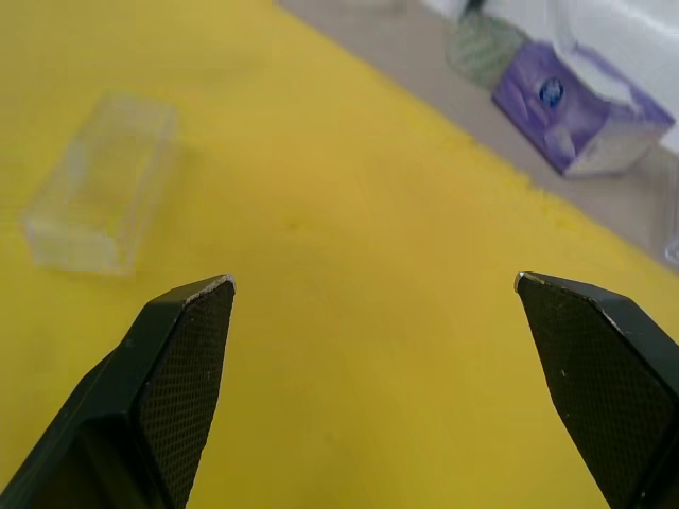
Question: farther from camera: the surface at (629, 366) or the surface at (537, 95)?
Answer: The surface at (537, 95).

Question: How far away from the viewer does the surface at (162, 202) sit? A rough figure will do.
Answer: Roughly 19 cm.

Question: Who is nearer to the camera, the surface at (632, 235) or the surface at (163, 411)?
Answer: The surface at (163, 411).

